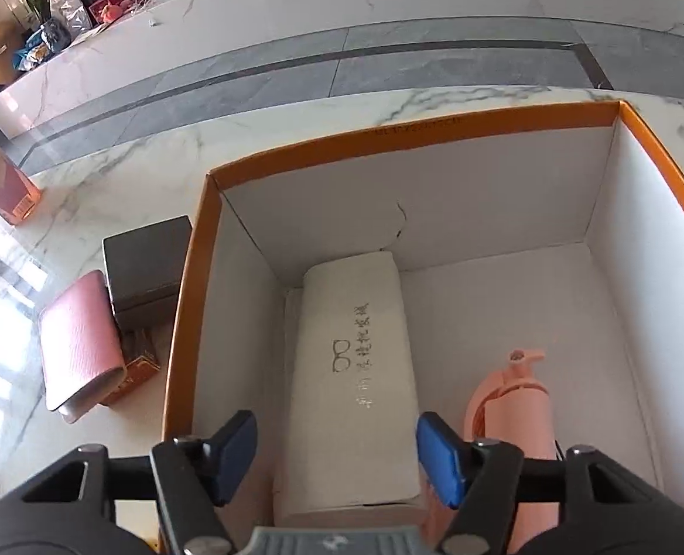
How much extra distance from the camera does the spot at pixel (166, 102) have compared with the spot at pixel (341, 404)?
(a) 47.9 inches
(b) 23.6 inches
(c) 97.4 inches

(a)

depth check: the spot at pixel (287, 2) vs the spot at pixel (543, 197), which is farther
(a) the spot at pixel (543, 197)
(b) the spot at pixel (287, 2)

(b)

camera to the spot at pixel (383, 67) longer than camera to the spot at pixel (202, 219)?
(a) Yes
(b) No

(a)

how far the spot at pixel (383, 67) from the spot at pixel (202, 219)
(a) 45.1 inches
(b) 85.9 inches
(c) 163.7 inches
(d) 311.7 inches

(a)

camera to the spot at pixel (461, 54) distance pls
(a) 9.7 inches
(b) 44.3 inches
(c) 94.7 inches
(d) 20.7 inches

(b)

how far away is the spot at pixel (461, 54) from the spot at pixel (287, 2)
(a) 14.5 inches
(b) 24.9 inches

(b)

